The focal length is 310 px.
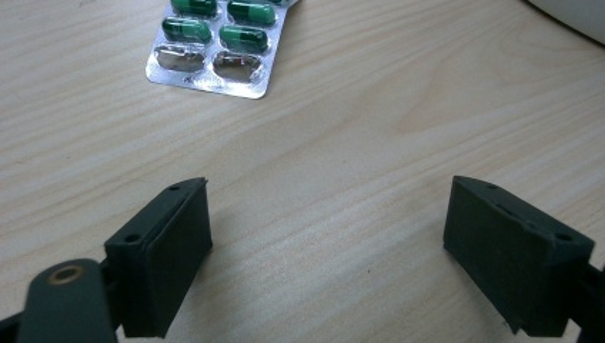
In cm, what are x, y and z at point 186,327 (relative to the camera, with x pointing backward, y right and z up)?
(-9.1, -3.4, -4.6)

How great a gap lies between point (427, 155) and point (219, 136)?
0.083 metres

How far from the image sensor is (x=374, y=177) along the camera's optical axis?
11.6 centimetres

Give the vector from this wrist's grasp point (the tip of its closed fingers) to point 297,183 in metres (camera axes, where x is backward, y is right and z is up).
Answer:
(-0.001, -0.011, 0.003)

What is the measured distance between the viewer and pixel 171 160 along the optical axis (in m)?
0.119

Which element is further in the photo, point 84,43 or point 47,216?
point 84,43

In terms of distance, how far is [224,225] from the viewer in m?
0.106

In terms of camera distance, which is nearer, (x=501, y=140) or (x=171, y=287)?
(x=171, y=287)

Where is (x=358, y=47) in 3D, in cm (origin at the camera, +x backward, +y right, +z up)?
(-15.0, 2.7, 6.0)

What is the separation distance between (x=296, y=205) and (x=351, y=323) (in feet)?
0.137

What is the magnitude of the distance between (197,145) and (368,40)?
96mm

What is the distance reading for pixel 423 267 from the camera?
10.0 centimetres

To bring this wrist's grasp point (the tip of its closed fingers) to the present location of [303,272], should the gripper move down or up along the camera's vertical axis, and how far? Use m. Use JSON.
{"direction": "down", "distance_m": 0.025}

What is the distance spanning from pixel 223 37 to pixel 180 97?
0.104ft

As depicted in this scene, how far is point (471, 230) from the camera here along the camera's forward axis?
79 millimetres

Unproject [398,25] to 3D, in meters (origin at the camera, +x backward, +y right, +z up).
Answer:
(-0.158, 0.049, 0.075)

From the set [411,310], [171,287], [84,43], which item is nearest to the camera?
[171,287]

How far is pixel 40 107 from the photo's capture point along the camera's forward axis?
0.432 feet

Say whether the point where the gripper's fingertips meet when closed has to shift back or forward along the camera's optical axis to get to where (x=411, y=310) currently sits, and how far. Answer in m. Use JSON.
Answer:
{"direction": "back", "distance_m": 0.020}

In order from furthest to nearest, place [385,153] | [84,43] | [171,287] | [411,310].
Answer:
[84,43]
[385,153]
[411,310]
[171,287]

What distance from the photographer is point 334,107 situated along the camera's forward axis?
5.18 inches

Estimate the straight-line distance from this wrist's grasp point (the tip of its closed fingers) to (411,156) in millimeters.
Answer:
36

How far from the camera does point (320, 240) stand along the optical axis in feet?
0.341

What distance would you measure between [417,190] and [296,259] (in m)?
0.050

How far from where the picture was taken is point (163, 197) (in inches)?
2.98

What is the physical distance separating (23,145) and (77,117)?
0.022 m
